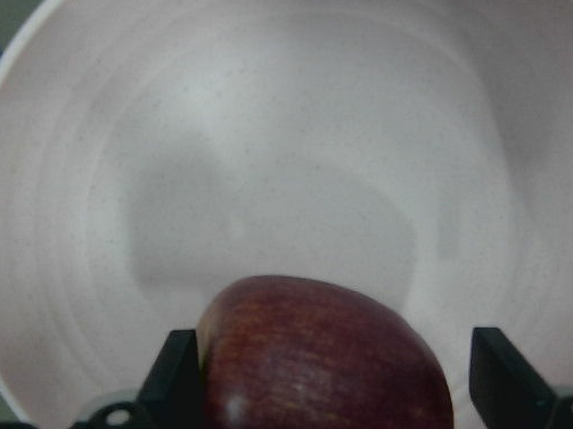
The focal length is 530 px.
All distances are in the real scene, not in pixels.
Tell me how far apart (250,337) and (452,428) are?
60 mm

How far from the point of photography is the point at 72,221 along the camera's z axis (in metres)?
0.159

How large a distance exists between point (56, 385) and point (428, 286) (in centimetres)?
12.4

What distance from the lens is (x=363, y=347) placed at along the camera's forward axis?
13.5cm

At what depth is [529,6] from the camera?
0.450ft

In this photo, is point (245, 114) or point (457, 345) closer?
point (245, 114)

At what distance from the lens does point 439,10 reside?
0.145 m

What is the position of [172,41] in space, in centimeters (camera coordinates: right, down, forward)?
(-3.1, -4.7, 14.6)

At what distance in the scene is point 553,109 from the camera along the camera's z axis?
15.5cm

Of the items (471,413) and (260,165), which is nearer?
(260,165)

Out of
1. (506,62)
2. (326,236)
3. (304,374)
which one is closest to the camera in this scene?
(304,374)

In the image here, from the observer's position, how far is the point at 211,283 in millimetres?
173

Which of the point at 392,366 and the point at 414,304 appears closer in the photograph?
the point at 392,366

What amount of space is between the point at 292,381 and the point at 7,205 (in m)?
0.089

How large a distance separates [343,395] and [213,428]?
32 mm

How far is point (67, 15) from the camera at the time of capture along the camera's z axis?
0.419 feet

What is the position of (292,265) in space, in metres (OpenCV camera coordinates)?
(0.002, 0.017, 0.174)

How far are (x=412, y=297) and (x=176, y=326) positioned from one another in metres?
0.081

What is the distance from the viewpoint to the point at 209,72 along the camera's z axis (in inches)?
5.99

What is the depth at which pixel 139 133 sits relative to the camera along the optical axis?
6.12 inches

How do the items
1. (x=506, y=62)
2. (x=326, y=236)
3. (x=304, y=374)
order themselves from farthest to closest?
(x=326, y=236), (x=506, y=62), (x=304, y=374)

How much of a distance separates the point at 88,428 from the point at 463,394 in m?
0.142

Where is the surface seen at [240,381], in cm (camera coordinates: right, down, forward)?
(-1.1, 4.2, 13.2)
